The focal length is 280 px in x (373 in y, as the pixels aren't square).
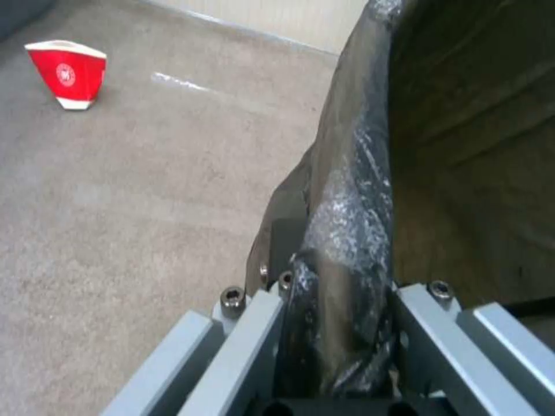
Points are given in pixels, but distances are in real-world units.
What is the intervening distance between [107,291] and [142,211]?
0.145 metres

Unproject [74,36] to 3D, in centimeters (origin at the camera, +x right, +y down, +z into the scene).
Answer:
(-62.9, -41.0, 86.5)

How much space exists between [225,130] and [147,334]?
18.74 inches

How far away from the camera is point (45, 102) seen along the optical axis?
2.197 feet

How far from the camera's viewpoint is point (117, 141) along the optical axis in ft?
2.165

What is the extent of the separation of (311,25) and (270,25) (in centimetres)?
17.5

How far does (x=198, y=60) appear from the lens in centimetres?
96.7

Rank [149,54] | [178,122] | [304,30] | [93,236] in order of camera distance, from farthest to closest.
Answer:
[304,30], [149,54], [178,122], [93,236]

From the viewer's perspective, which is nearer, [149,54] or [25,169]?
[25,169]

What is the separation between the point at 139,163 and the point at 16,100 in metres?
0.314

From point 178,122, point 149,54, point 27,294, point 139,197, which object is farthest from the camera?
point 149,54

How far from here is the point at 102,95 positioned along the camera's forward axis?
745mm

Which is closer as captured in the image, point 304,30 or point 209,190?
point 209,190

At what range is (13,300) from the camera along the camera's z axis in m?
0.415

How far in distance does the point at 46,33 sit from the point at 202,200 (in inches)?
26.62

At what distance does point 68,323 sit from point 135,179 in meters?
0.260

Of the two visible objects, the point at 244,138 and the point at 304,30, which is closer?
the point at 244,138

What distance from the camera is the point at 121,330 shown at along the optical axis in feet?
1.422

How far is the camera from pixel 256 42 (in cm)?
116.9

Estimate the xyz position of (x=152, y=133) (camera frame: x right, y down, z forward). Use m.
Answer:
(-0.314, -0.148, 0.707)

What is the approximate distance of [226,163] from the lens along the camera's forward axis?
71.8cm

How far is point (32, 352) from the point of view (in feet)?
1.278

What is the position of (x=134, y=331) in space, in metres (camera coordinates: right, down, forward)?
(-0.221, 0.139, 0.437)
